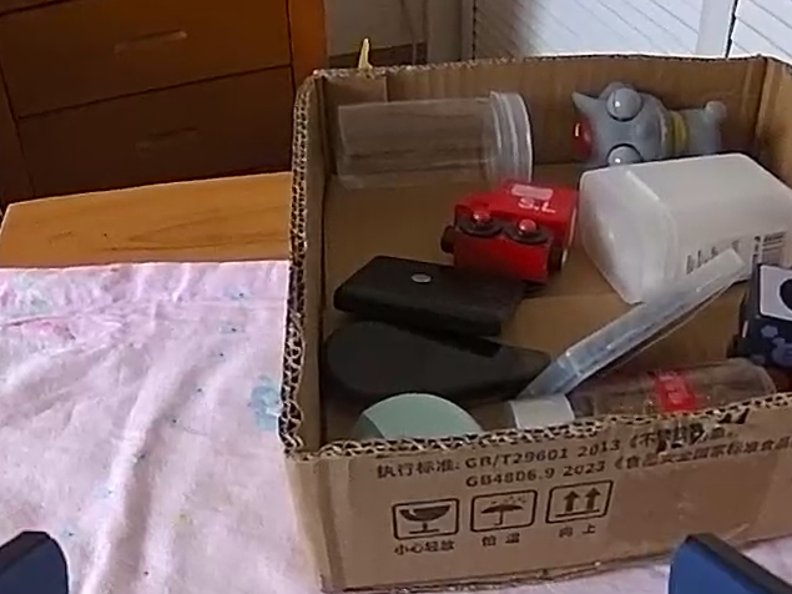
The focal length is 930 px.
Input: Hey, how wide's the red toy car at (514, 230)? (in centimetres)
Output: 5.2
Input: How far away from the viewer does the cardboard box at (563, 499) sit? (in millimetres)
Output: 279
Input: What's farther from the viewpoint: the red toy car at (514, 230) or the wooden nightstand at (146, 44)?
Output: wooden nightstand
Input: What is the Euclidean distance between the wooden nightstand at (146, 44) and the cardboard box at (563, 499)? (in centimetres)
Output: 98.5
